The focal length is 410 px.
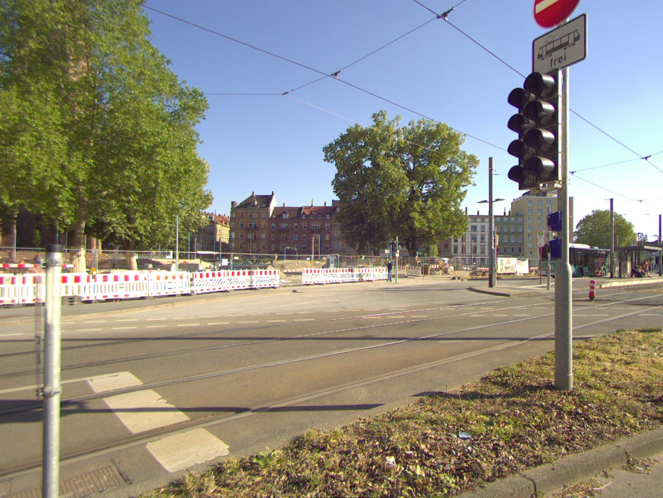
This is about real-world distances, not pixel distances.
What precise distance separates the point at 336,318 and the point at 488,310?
4740mm

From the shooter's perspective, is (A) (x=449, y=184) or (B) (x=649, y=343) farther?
(A) (x=449, y=184)

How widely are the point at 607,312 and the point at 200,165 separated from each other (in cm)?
3357

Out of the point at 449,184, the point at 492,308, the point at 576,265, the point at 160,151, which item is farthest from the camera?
the point at 449,184

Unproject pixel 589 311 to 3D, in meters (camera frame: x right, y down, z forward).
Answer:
(7.67, 1.79, 11.82)

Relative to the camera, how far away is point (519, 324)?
9.30 meters

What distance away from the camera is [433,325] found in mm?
9138

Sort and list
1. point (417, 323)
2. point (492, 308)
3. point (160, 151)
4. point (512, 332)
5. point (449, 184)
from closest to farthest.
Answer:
point (512, 332) → point (417, 323) → point (492, 308) → point (160, 151) → point (449, 184)

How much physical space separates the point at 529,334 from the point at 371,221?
1755 inches

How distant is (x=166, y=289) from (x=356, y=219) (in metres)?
38.4

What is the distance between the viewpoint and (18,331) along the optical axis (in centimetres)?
866

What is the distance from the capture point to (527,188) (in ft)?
14.4

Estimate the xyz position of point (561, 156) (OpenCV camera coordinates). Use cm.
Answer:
(239, -92, 416)

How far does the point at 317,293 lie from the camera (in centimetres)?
1836

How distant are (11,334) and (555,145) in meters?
9.71

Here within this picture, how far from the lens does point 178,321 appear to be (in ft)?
32.3

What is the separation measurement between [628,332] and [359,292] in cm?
1242

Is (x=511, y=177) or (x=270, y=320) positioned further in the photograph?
(x=270, y=320)

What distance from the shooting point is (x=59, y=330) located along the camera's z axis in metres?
8.43

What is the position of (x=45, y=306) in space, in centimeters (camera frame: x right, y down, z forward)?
(-873, 169, 1279)

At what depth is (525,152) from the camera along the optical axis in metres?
4.38

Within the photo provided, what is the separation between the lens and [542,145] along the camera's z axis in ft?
13.4

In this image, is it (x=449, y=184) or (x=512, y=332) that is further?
(x=449, y=184)
